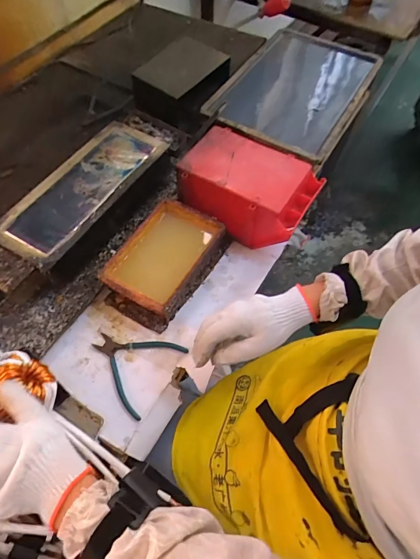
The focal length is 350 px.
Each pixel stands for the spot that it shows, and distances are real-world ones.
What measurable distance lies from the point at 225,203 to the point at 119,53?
74.1 cm

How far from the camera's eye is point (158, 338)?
0.58 m

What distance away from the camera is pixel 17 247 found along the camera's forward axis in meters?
0.57

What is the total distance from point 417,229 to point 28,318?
1.980 ft

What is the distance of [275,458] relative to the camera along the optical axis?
0.49 meters

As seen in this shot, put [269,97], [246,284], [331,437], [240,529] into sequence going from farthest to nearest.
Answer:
[269,97], [246,284], [240,529], [331,437]

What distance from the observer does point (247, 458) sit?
0.51 meters

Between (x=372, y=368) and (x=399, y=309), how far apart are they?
56 mm

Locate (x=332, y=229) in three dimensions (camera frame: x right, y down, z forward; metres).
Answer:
(0.642, -0.264, 1.830)

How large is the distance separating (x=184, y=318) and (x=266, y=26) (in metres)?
1.45

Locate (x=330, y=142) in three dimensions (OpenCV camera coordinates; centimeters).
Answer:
(26.0, -29.7, 75.3)

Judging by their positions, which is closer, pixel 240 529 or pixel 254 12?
pixel 240 529

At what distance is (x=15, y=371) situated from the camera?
0.44 m

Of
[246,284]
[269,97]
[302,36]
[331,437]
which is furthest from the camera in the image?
[269,97]

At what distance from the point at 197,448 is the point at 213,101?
72.5 cm

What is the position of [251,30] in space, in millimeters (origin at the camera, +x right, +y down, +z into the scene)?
(183, -1094, 1529)

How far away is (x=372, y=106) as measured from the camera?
2333mm

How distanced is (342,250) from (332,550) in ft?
4.98

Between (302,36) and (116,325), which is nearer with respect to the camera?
(116,325)

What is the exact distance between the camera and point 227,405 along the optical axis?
598 millimetres

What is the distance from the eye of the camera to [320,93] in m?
1.79

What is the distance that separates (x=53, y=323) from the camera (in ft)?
1.93

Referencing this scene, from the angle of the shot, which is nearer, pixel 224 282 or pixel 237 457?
pixel 237 457
